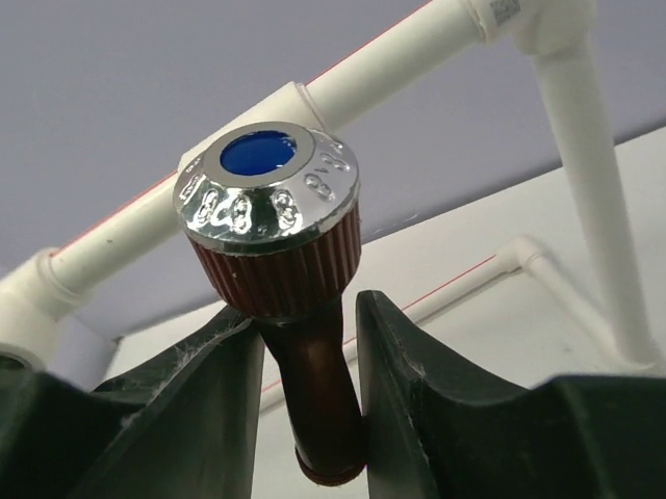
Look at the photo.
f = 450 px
the depth at the point at [154, 375]?
A. 20.1 centimeters
B. 7.8 centimeters
C. 4.8 centimeters
D. 12.5 centimeters
B

Tell me the distance from the viewpoint to the point at [379, 321].
A. 19.8 centimeters
B. 11.4 centimeters
B

Could you estimate how much farther the point at [404, 147] is from the camera than the point at [39, 261]?
A. 62.3 centimeters
B. 26.8 centimeters
C. 40.9 centimeters
D. 94.9 centimeters
C

What is the depth value of the point at [284, 298]?
A. 9.4 centimeters
B. 19.8 centimeters
A

What's the depth of the point at [305, 392] in this frame?
A. 1.8 centimeters
B. 6.0 centimeters
C. 11.0 centimeters
D. 3.3 centimeters
C

Checking: how far is the point at [256, 174] from my camera right now?
A. 5.1 centimeters
B. 2.7 centimeters
C. 9.8 centimeters
D. 18.7 centimeters
C

Measure how far the point at [379, 321] and the point at [284, 298] are from each other.
A. 3.1 centimeters
B. 1.4 centimeters
A

